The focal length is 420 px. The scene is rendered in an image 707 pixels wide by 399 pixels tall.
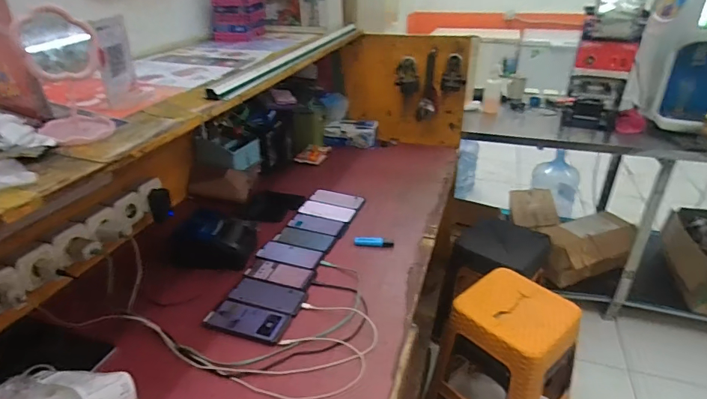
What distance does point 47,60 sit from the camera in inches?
23.71

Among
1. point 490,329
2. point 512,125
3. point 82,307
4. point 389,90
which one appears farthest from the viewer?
point 512,125

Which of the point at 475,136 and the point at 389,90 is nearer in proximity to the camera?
the point at 389,90

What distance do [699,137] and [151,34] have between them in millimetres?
1971

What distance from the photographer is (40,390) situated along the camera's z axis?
61.1cm

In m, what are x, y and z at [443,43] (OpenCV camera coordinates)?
(0.328, -0.565, 1.536)

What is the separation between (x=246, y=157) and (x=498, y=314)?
3.063 ft

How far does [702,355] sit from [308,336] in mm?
1803

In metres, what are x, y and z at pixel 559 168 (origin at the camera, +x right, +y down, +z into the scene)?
(1.299, -0.196, 2.659)

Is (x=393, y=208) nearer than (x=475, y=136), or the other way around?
(x=393, y=208)

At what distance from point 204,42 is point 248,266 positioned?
848mm

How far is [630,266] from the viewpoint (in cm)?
181.7

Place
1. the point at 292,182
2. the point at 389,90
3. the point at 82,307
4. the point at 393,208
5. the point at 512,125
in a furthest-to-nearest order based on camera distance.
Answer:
the point at 512,125 > the point at 389,90 > the point at 292,182 > the point at 393,208 > the point at 82,307

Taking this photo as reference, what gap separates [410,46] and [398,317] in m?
1.087

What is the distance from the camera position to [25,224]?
0.887 metres

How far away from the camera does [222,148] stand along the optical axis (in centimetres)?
144.2

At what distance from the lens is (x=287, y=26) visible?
5.092 ft

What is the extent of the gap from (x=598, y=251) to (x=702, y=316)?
50.0cm

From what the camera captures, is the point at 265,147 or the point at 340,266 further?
the point at 265,147

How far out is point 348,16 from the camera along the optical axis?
165.0 cm

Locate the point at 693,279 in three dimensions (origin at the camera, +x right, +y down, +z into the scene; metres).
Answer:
(1.473, 0.345, 1.828)

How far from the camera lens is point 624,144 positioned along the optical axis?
1.802 metres

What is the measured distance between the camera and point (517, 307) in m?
1.251
